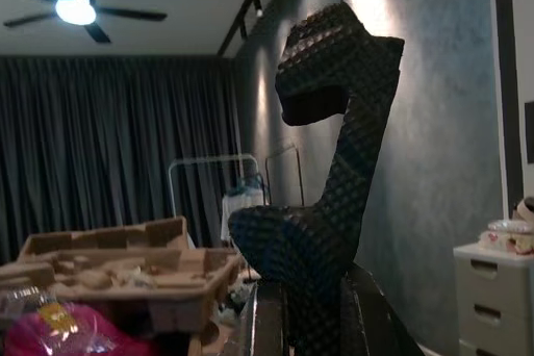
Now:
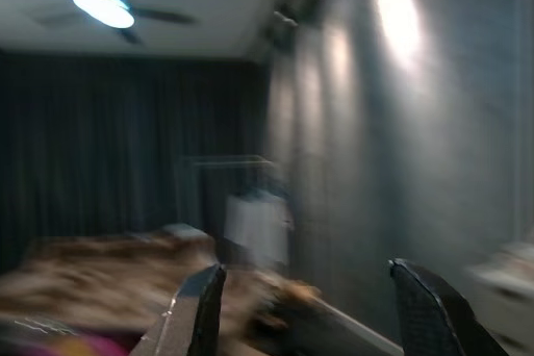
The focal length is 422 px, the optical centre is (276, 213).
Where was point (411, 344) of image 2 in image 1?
on the gripper
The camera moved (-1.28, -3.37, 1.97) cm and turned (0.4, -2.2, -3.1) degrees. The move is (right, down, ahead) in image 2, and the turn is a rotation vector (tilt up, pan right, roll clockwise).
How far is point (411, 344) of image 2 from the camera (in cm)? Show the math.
Same point in image 1: it moves with the camera, so can't triangulate
Depth by eye ≈ 9.0 cm
